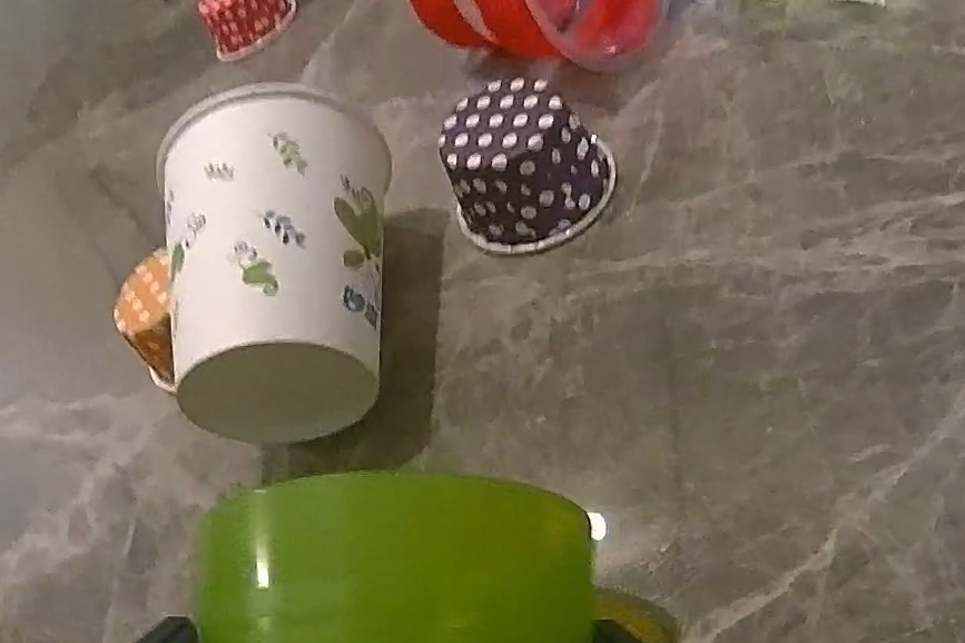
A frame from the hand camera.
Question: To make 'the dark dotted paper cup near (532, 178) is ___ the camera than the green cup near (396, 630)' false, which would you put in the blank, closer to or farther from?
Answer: closer to

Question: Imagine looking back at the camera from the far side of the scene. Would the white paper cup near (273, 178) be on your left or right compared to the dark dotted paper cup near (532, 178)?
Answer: right

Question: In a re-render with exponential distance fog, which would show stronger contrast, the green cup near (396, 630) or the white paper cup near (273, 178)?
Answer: the green cup

